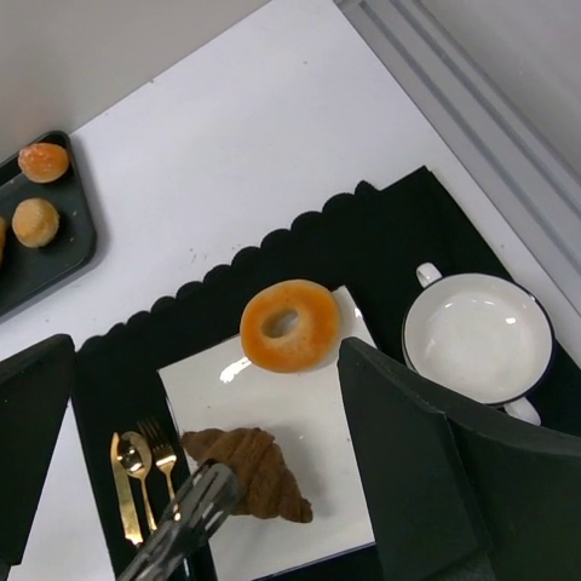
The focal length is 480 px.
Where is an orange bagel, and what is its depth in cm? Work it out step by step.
Location: (291, 321)
Edge pixels: (240, 326), (340, 326)
Apparent size = 340 - 240 = 100 px
Physical size ≈ 9.2 cm
Distance = focal length × physical size / apparent size = 480 × 9.2 / 100 = 44.2 cm
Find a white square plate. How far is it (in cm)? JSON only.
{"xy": [216, 390], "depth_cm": 47.9}
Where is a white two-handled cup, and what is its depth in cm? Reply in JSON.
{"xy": [476, 332], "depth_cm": 39.5}
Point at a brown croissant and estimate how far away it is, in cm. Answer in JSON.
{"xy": [248, 450], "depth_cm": 39.0}
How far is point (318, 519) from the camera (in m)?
0.407
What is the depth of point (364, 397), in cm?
12.3
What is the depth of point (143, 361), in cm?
53.3
